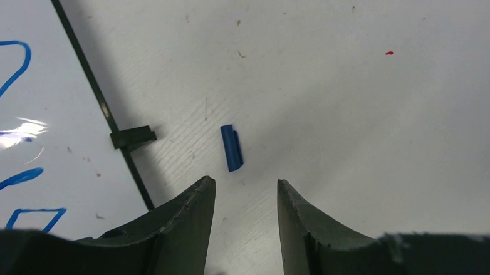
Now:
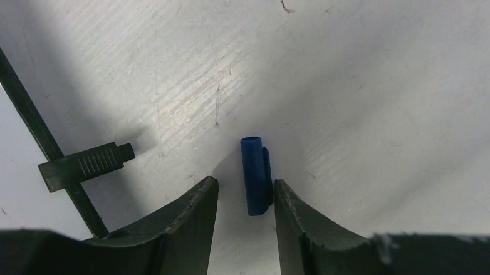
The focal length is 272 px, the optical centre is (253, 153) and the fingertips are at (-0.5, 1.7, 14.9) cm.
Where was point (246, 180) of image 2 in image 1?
[225, 150]
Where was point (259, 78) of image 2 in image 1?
[229, 92]
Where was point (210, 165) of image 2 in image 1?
[203, 144]
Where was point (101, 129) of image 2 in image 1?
[137, 123]
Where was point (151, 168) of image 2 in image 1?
[165, 148]
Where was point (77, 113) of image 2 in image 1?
[122, 115]
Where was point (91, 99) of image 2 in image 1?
[131, 106]
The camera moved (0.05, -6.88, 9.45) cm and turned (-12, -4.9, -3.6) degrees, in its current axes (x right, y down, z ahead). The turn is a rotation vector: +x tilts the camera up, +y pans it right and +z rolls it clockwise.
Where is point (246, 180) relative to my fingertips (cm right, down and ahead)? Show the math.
In image 1: (225, 150)
Lens distortion: small
Without the rotation = (225, 150) rotated by (12, 4.9, 3.6) degrees = (250, 91)
Parallax in y = 91 − 180 = -89 px
Pixels from centre = 91 − 153 = -62 px
Depth = (focal length × move down − pixels from centre × move ahead) / parallax = (272 × (-6.88) − (-62) × 9.45) / (-89) = (-1871.36 − (-585.9)) / (-89) = -1285.46 / (-89) = 14.4 cm
Right of the camera = (x − centre x) × depth / focal length = (246 − 253) × 14.4 / 272 = -0.4 cm
Down from the camera = (y − centre y) × depth / focal length = (180 − 153) × 14.4 / 272 = 1.4 cm
From the fingertips = (right, down, depth) − fingertips = (-0.4, 1.4, 14.4) − (-0.5, 1.7, 14.9) = (0.1, -0.3, -0.5) cm
Would the fingertips close on that exact spot? yes
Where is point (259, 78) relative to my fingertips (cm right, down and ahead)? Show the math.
In image 1: (229, 92)
Lens distortion: small
Without the rotation = (229, 92) rotated by (12, 4.9, 3.6) degrees = (258, 28)
Parallax in y = 28 − 78 = -50 px
Pixels from centre = 28 − 153 = -125 px
Depth = (focal length × move down − pixels from centre × move ahead) / parallax = (272 × (-6.88) − (-125) × 9.45) / (-50) = (-1871.36 − (-1181.25)) / (-50) = -690.11 / (-50) = 13.8 cm
Right of the camera = (x − centre x) × depth / focal length = (259 − 253) × 13.8 / 272 = 0.3 cm
Down from the camera = (y − centre y) × depth / focal length = (78 − 153) × 13.8 / 272 = -3.8 cm
From the fingertips = (right, down, depth) − fingertips = (0.3, -3.8, 13.8) − (-0.5, 1.7, 14.9) = (0.8, -5.5, -1.1) cm
Would the fingertips close on that exact spot? no
